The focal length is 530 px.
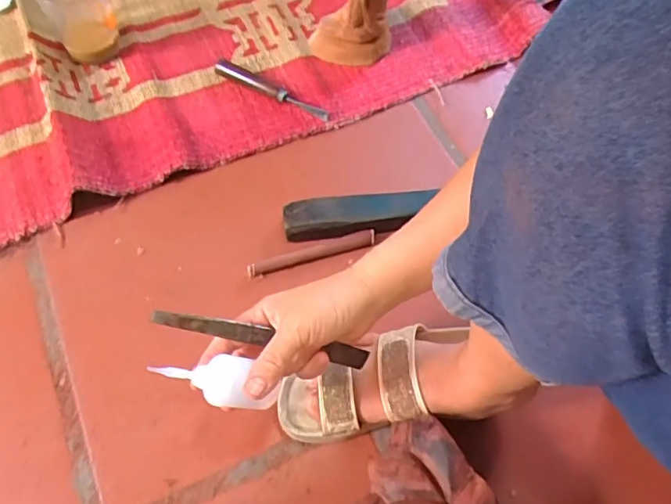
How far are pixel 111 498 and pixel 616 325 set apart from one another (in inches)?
18.17

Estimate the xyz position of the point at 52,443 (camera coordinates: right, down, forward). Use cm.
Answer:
(-26.6, 17.9, 49.6)

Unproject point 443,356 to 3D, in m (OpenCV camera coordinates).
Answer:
(0.095, 0.092, 0.467)

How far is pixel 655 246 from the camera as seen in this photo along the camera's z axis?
0.153m

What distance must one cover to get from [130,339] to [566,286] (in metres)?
0.465

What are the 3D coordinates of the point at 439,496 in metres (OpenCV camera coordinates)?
(0.079, 0.186, 0.402)

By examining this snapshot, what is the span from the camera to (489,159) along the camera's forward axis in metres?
0.215

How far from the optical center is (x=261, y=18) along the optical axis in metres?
0.767

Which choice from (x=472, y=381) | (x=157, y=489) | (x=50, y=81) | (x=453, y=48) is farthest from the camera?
(x=453, y=48)

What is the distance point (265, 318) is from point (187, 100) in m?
0.403

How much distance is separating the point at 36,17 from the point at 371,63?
17.75 inches

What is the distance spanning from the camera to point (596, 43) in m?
0.146

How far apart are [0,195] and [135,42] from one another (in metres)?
0.280

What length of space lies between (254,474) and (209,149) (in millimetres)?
386

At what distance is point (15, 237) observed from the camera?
58.7 centimetres

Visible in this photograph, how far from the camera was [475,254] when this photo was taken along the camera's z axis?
0.840ft

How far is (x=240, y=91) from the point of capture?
27.59 inches

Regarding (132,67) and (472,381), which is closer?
(472,381)

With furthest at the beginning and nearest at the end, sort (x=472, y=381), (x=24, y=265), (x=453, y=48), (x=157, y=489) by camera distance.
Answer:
(x=453, y=48) → (x=24, y=265) → (x=157, y=489) → (x=472, y=381)

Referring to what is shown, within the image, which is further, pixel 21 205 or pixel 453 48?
pixel 453 48

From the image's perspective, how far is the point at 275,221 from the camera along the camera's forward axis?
63.2 cm

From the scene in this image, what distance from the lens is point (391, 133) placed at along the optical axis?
27.42 inches

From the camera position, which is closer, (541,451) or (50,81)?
(541,451)
